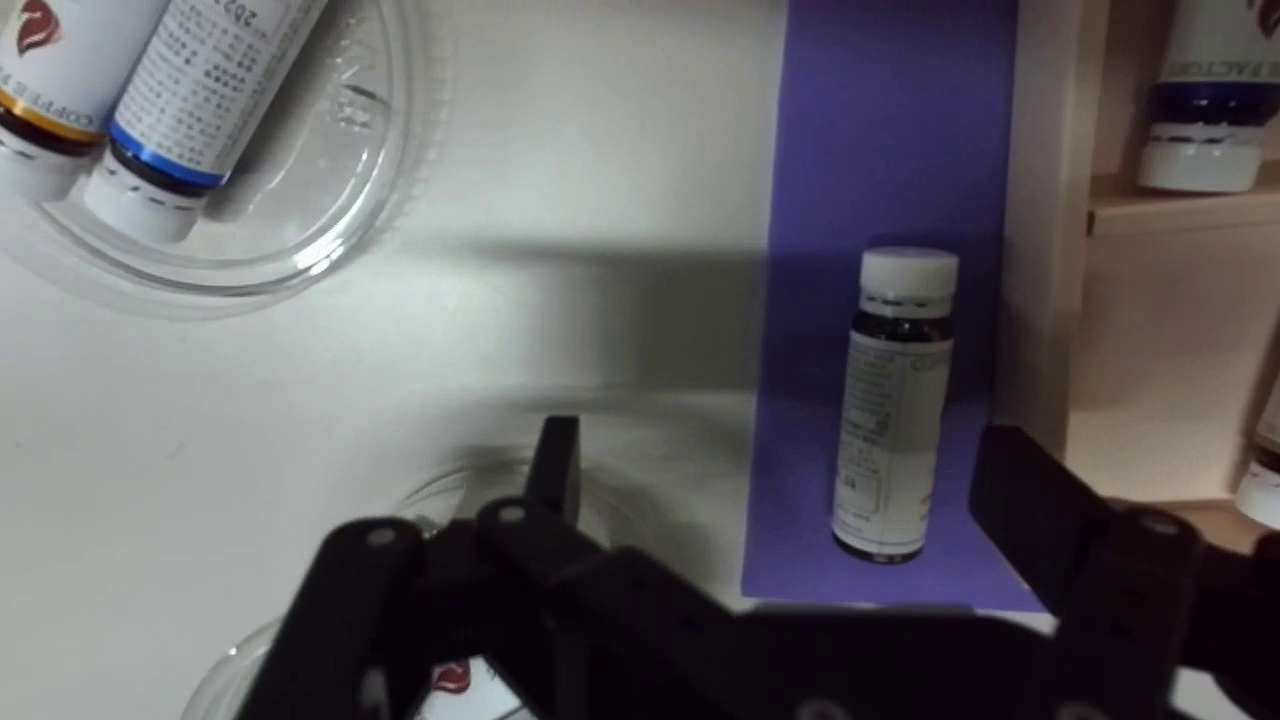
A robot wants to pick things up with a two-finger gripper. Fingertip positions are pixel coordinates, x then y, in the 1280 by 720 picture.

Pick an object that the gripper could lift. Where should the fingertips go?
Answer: [[794, 342], [967, 486]]

